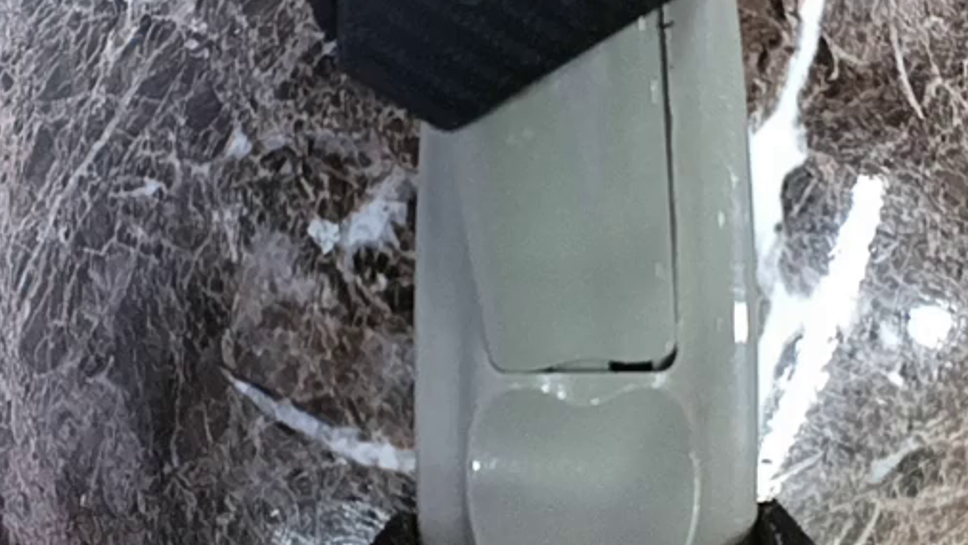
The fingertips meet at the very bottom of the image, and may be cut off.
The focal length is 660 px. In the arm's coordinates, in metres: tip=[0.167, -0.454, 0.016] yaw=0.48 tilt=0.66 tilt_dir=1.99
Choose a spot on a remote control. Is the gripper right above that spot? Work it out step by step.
Remote control: pixel (590, 366)
Spot straight below the gripper: (588, 541)
Gap right in the image ≈ -0.001 m
Gap up in the image ≈ 0.029 m
Image right, in the arm's axes = (cos(yaw), sin(yaw)) = (cos(0.48), sin(0.48)) = (0.887, 0.462)
Image up, in the arm's axes = (-sin(yaw), cos(yaw)) = (-0.462, 0.887)
Move = gap right · image right + gap up · image up = -0.001 · (0.887, 0.462) + 0.029 · (-0.462, 0.887) = (-0.014, 0.025) m
Target = tip + move = (0.167, -0.454) + (-0.014, 0.025) = (0.153, -0.429) m
Length of the move = √((-0.014)² + 0.025²) = 0.029 m
Lined up (within 0.02 m)? 0.029 ≥ 0.02, so no
